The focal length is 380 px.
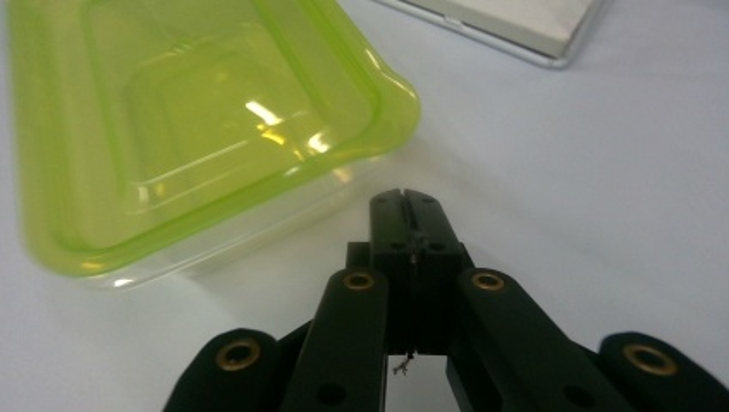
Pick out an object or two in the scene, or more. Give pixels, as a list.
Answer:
- container (198,110)

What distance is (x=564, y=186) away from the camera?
15.0cm

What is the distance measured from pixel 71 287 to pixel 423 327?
0.14 meters

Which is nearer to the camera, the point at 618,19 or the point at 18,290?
the point at 18,290

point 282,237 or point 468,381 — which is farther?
point 282,237

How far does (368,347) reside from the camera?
0.06 m

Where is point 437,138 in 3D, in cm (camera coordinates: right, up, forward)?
(3.2, 3.0, 16.5)

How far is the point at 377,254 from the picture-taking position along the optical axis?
7.8 centimetres

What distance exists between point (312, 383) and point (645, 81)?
20.1cm

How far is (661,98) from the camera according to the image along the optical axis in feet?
0.55

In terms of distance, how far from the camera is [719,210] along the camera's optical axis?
0.463 feet

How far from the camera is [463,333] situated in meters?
0.07

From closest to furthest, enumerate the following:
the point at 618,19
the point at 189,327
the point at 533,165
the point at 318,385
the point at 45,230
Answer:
the point at 318,385
the point at 45,230
the point at 189,327
the point at 533,165
the point at 618,19

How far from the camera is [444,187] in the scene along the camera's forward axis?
0.502ft

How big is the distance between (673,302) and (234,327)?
15.2 centimetres

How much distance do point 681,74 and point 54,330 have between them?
28.3cm

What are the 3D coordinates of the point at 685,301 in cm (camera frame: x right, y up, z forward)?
(11.0, -3.3, 12.7)

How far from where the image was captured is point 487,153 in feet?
0.52
